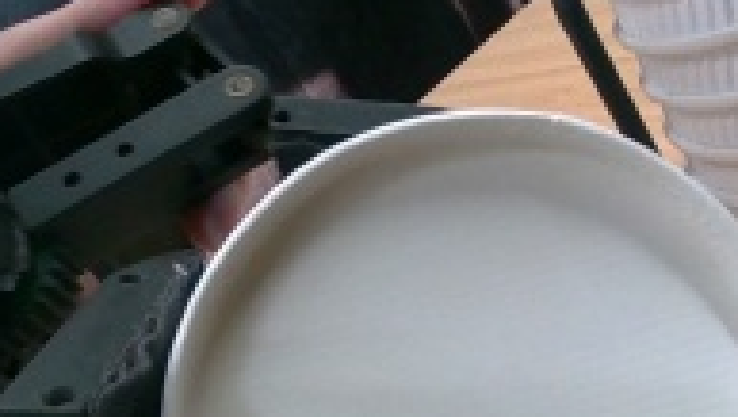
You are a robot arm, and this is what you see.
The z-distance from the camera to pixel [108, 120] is 16.0 cm.
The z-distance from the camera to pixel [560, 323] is 7.8 cm.
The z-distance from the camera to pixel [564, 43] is 54.9 cm.
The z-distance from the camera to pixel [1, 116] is 15.1 cm.
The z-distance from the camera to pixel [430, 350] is 7.8 cm.
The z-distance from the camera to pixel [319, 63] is 141.8 cm.
